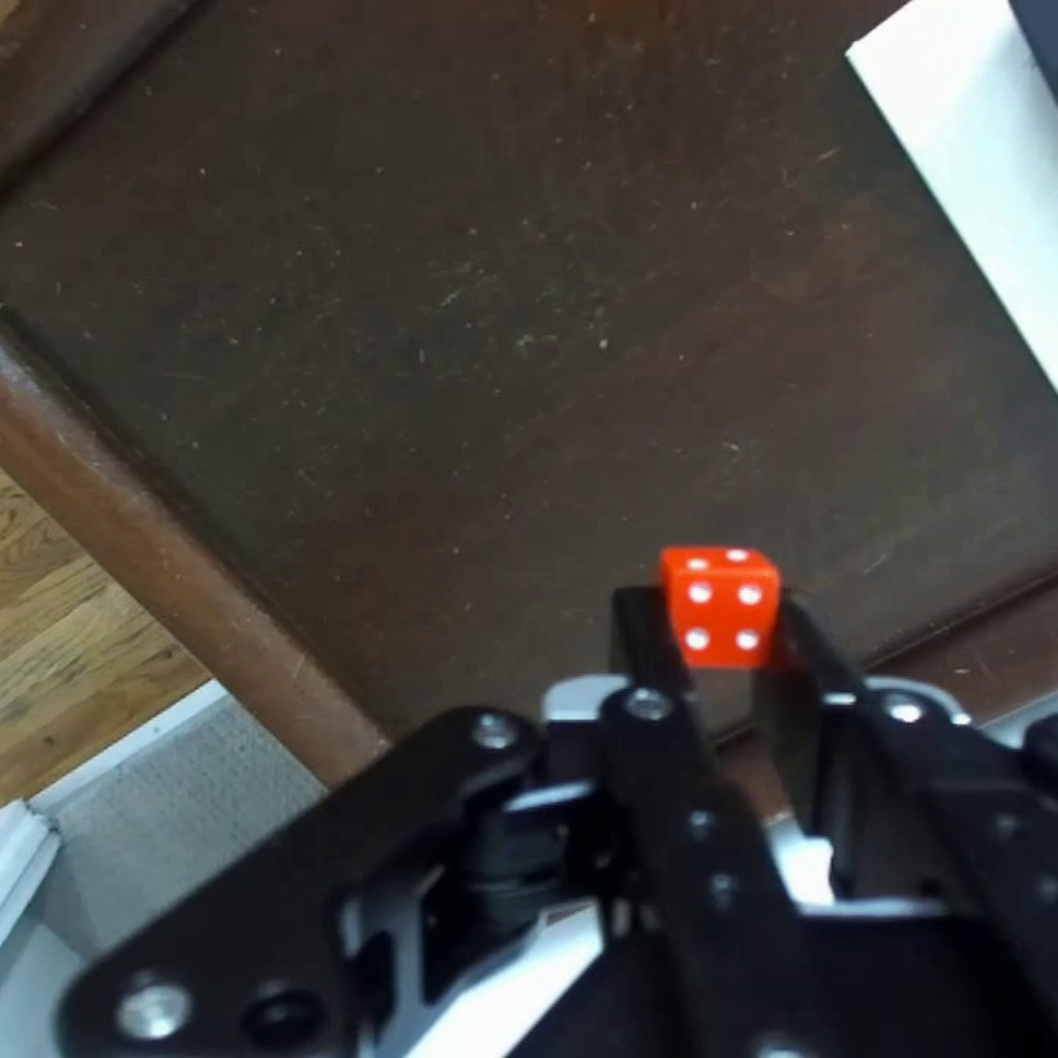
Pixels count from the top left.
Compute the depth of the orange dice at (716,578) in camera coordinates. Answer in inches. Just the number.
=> 6.2
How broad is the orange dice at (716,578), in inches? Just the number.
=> 0.6
